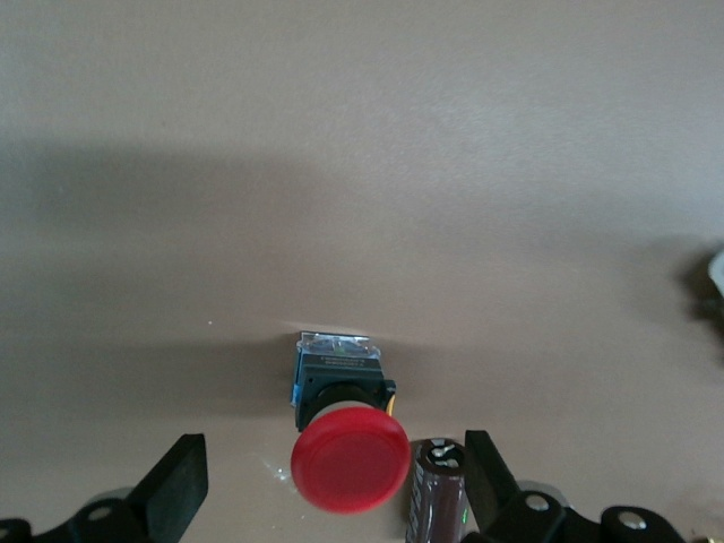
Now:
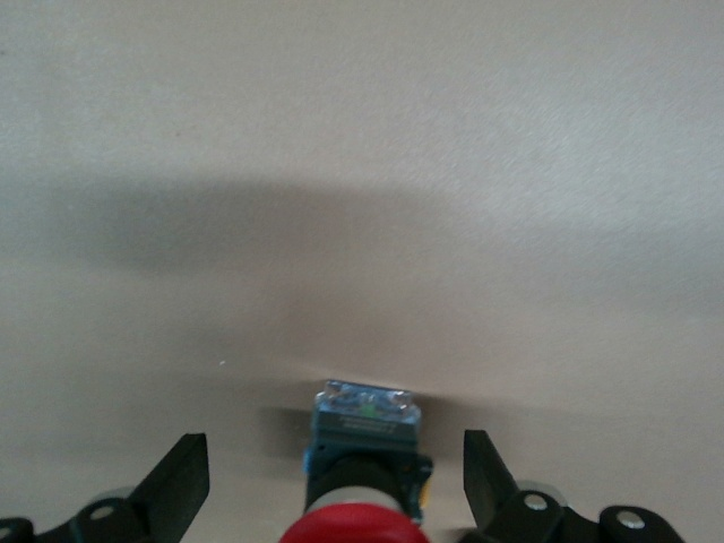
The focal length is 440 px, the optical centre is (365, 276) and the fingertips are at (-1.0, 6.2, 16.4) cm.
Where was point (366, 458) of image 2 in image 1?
[347, 384]
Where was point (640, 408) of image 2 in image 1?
[539, 340]
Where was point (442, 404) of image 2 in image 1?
[395, 345]
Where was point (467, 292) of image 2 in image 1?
[412, 254]
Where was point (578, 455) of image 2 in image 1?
[495, 378]
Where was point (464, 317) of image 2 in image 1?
[410, 274]
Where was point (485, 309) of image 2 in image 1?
[427, 268]
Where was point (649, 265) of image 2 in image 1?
[547, 230]
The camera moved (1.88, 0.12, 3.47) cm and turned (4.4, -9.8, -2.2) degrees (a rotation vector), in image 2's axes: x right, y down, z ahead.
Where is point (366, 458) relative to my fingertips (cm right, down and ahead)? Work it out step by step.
Match in image 1: (347, 384)
Lens distortion: small
Without the rotation = (347, 384) rotated by (-4.4, 9.8, 2.2) degrees = (418, 422)
Shift in x = 418 - 366 = 52 px
Pixels from centre = 418 - 365 = 53 px
Depth = (focal length · move right - pixels from centre · move ahead) / shift = (440 · 1.88 - 53 · 3.47) / 52 = (827.2 - 183.91) / 52 = 643.29 / 52 = 12.4 cm
Right of the camera = (x - centre x) · depth / focal length = (366 - 365) · 12.4 / 440 = 0.0 cm
Down from the camera = (y - centre y) · depth / focal length = (458 - 276) · 12.4 / 440 = 5.1 cm
From the fingertips = (right, down, depth) - fingertips = (0.0, 5.1, 12.4) - (-1.0, 6.2, 16.4) = (1.0, -1.1, -4.0) cm
Between the fingers? maybe
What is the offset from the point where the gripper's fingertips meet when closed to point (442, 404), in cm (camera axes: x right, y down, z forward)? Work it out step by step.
Match in image 1: (395, 345)
Lens distortion: small
Without the rotation = (395, 345) rotated by (-4.4, 9.8, 2.2) degrees = (470, 385)
Shift in x = 470 - 442 = 28 px
Pixels from centre = 470 - 365 = 105 px
Depth = (focal length · move right - pixels from centre · move ahead) / shift = (440 · 1.88 - 105 · 3.47) / 28 = (827.2 - 364.35) / 28 = 462.85 / 28 = 16.5 cm
Right of the camera = (x - centre x) · depth / focal length = (442 - 365) · 16.5 / 440 = 2.9 cm
Down from the camera = (y - centre y) · depth / focal length = (404 - 276) · 16.5 / 440 = 4.8 cm
From the fingertips = (right, down, depth) - fingertips = (2.9, 4.8, 16.5) - (-1.0, 6.2, 16.4) = (3.9, -1.4, 0.1) cm
Between the fingers? maybe
